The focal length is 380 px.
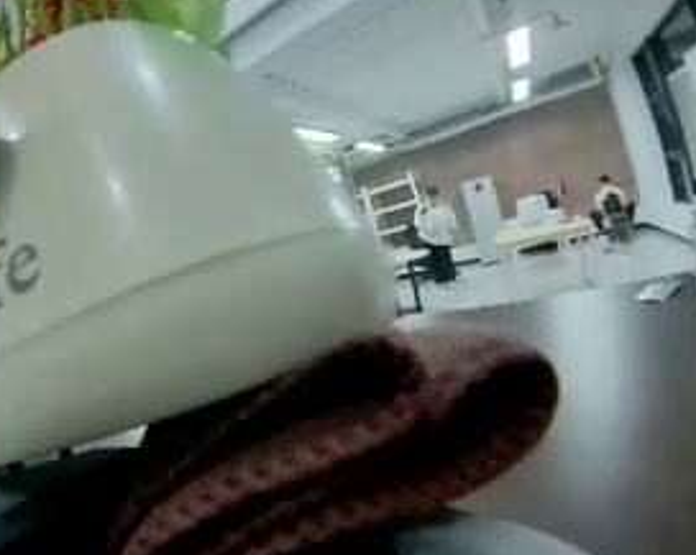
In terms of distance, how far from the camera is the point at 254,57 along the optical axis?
8.059 ft

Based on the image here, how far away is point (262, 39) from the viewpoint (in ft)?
7.846

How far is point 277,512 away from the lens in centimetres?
6.7

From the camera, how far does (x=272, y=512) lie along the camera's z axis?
0.067m

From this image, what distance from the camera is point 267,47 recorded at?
240.4cm
